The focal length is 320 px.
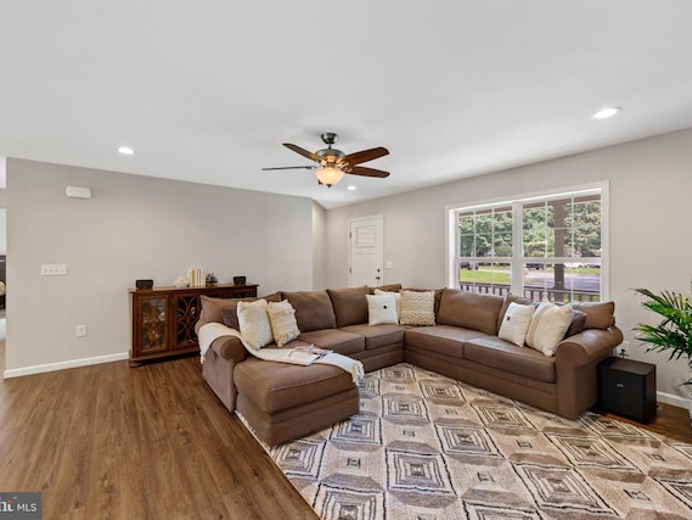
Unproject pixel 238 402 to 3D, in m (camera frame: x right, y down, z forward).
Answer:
(-0.90, 1.19, 2.71)

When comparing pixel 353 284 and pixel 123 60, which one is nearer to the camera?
pixel 123 60

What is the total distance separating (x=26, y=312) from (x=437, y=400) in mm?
4658

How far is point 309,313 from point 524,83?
2.96 meters

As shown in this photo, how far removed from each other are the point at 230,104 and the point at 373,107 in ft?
3.46

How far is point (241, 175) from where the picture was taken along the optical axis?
4471mm

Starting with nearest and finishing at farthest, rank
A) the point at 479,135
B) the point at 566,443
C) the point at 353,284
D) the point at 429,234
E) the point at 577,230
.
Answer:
1. the point at 566,443
2. the point at 479,135
3. the point at 577,230
4. the point at 429,234
5. the point at 353,284

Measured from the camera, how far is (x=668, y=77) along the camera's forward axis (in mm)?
2029

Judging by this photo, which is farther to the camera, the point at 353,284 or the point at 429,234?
the point at 353,284

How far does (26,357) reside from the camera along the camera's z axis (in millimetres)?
3727

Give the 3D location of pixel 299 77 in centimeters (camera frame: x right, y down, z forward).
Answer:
(-29, -114, 201)

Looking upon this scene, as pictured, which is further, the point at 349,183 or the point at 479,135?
the point at 349,183

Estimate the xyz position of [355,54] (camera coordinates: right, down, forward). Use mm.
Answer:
(54, -1141, 1792)

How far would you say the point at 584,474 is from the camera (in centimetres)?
201

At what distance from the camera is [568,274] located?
3744 millimetres

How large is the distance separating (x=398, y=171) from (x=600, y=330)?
2735 millimetres

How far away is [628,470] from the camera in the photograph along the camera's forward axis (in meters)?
2.04

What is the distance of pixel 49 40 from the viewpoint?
168cm

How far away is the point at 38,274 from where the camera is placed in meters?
3.80

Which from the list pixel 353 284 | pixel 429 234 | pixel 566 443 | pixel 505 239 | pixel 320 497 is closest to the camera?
pixel 320 497

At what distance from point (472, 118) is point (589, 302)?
2323mm

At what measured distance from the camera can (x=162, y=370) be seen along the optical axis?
386 centimetres

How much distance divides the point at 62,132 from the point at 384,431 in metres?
3.79
